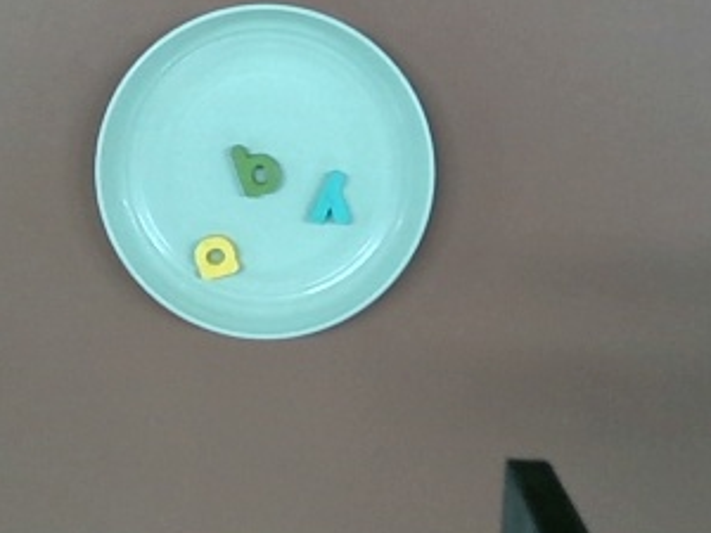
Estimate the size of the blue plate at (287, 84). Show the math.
True size ≈ 19.8 cm
Edge pixels: (95, 171), (432, 171)
Size in pixels = 432 - 95 = 337 px
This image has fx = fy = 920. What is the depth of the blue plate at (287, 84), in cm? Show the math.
Distance = focal length × true size / size in pixels = 920 × 19.8 / 337 = 54.1 cm
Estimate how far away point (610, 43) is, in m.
0.550
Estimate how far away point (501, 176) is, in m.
0.561
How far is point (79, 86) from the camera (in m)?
0.560
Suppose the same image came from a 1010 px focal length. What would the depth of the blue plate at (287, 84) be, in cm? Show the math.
Distance = focal length × true size / size in pixels = 1010 × 19.8 / 337 = 59.3 cm
